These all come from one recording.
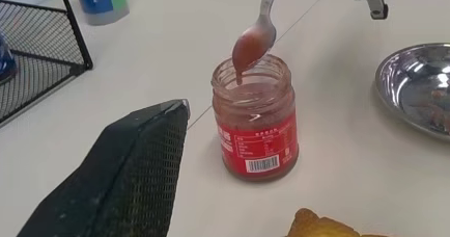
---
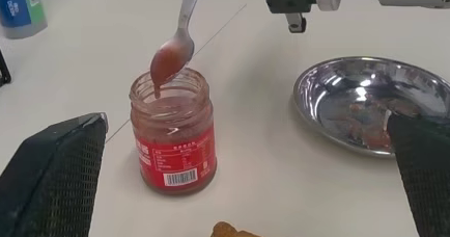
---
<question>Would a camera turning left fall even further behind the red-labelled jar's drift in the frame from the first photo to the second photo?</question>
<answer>No</answer>
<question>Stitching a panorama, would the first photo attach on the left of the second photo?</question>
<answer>Yes</answer>
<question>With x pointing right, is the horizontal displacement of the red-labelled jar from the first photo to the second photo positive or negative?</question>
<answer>Negative</answer>
